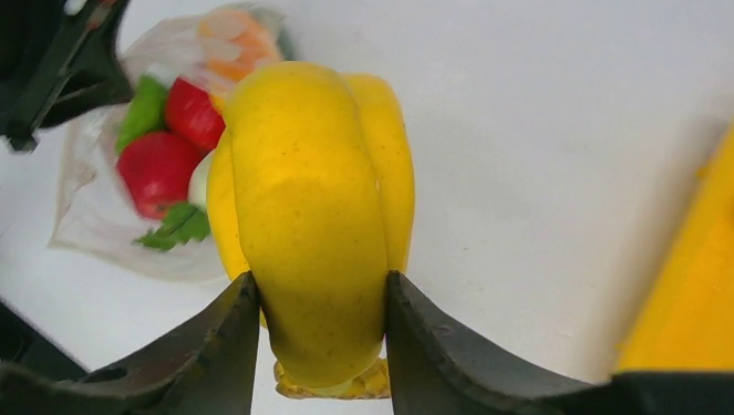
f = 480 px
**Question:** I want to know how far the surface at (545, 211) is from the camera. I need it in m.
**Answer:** 0.399

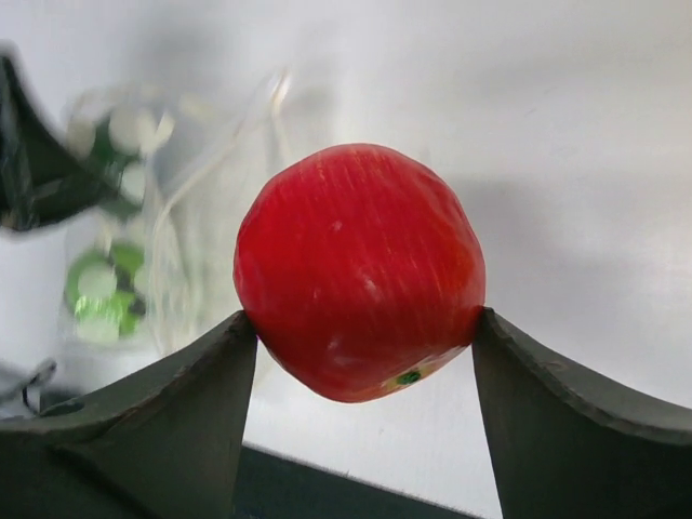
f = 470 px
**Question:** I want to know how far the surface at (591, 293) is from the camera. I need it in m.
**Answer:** 0.262

